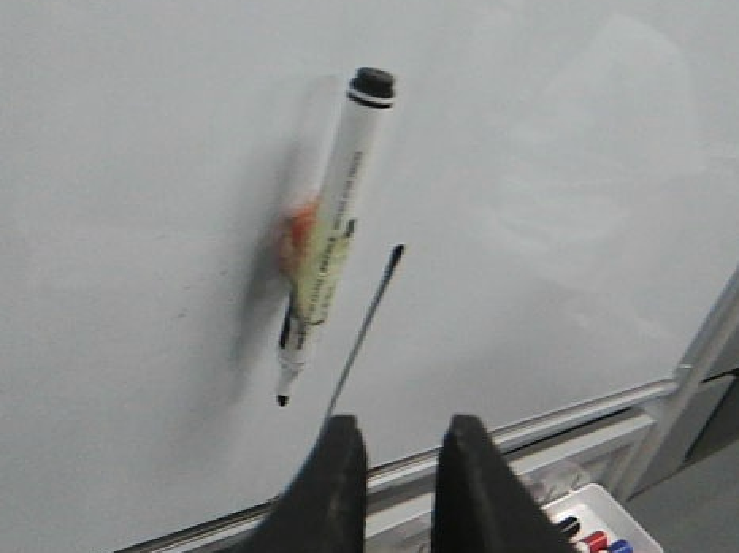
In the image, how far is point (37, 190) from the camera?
0.221m

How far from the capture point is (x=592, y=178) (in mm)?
397

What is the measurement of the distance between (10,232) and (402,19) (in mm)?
138

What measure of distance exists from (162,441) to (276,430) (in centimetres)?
5.9

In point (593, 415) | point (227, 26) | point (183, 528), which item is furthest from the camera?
point (593, 415)

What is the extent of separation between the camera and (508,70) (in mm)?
308

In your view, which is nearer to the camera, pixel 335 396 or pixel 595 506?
pixel 335 396

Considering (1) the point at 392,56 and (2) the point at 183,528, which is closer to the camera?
(1) the point at 392,56

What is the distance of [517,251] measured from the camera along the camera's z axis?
15.50 inches

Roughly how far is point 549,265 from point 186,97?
0.822ft

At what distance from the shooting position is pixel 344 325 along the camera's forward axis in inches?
13.46

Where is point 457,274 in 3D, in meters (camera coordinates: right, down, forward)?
(0.042, -0.001, 0.373)

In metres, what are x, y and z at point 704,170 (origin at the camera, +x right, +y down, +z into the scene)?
(0.208, -0.066, 0.476)

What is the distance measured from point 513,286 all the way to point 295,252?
0.167 metres

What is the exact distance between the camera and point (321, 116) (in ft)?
0.868

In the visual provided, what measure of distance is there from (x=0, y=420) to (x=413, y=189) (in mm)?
167

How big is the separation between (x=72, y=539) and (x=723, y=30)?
1.256 ft

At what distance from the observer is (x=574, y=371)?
53.5 centimetres

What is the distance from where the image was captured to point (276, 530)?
0.082m

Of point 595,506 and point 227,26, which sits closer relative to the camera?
point 227,26

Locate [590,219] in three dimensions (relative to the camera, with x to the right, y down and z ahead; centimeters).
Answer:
(12.1, -3.1, 42.2)

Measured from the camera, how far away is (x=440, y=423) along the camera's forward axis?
1.498ft

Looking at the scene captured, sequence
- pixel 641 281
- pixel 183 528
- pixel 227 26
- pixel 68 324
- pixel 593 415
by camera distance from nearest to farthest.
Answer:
pixel 227 26 < pixel 68 324 < pixel 183 528 < pixel 641 281 < pixel 593 415
